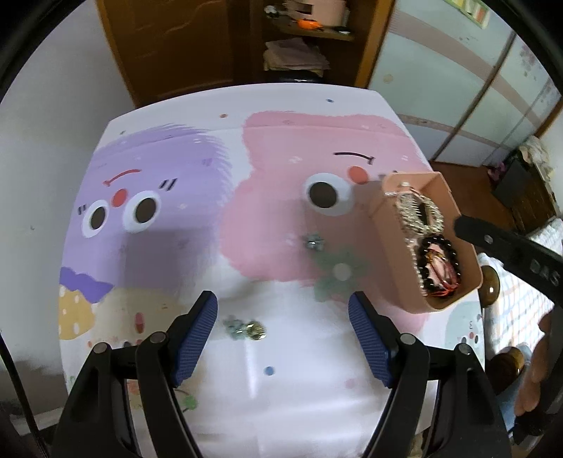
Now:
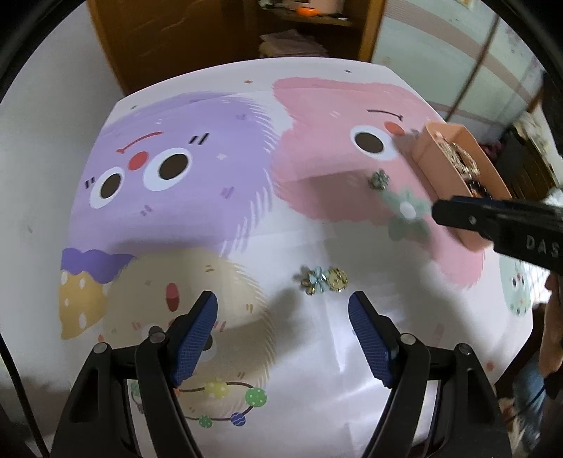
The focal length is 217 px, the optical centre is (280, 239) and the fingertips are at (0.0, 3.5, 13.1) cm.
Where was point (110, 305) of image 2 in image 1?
[97, 321]
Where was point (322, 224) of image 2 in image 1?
[253, 282]
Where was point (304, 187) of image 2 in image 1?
[244, 245]
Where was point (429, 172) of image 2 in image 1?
[381, 229]
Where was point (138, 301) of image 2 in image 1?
[116, 321]
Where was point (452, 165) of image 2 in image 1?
[405, 225]
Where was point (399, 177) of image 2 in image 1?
[343, 236]
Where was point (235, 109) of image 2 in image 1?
[203, 152]
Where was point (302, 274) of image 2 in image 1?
[229, 322]
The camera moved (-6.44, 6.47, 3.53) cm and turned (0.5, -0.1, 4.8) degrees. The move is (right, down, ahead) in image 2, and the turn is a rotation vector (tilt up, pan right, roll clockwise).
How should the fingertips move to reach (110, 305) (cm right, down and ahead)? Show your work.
Same point in image 1: (97, 321)
Lens distortion: too large to triangulate
Estimated depth ≈ 16.2 cm
Right of the camera ≈ -17.2 cm
Down from the camera ≈ 6.7 cm
From the fingertips = (right, down, depth) − fingertips = (-17.2, 6.7, 16.2) − (0.0, 3.5, 13.1) = (-17.2, 3.2, 3.1) cm
Between the fingers? no
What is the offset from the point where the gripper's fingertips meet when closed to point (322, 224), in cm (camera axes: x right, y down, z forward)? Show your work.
Same point in image 1: (253, 282)
Lens distortion: small
Without the rotation = (253, 282) rotated by (-0.5, 0.1, -4.8) degrees = (257, 286)
Parallax in x = 257 − 322 = -65 px
Pixels from centre = 257 − 280 = -23 px
Depth = (focal length × move right − pixels from centre × move ahead) / parallax = (217 × (-6.44) − (-23) × 3.53) / (-65) = (-1397.48 − (-81.19)) / (-65) = -1316.29 / (-65) = 20.3 cm
Right of the camera = (x − centre x) × depth / focal length = (322 − 280) × 20.3 / 217 = 3.9 cm
Down from the camera = (y − centre y) × depth / focal length = (224 − 239) × 20.3 / 217 = -1.4 cm
From the fingertips = (right, down, depth) − fingertips = (3.9, -1.4, 20.3) − (0.0, 3.5, 13.1) = (3.9, -4.9, 7.2) cm
Between the fingers? no
